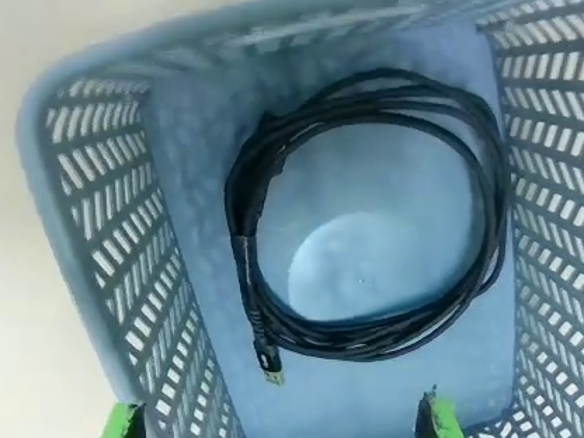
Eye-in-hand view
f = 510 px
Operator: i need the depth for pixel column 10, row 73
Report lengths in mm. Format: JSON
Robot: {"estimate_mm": 258}
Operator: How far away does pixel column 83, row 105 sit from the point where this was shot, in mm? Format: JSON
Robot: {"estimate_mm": 181}
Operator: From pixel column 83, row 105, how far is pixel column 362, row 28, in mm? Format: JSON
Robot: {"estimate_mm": 137}
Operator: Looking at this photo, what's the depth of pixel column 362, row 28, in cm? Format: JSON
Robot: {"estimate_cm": 23.8}
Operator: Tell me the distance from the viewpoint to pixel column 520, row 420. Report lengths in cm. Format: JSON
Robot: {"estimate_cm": 32.5}
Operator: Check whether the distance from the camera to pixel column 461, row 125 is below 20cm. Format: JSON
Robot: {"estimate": false}
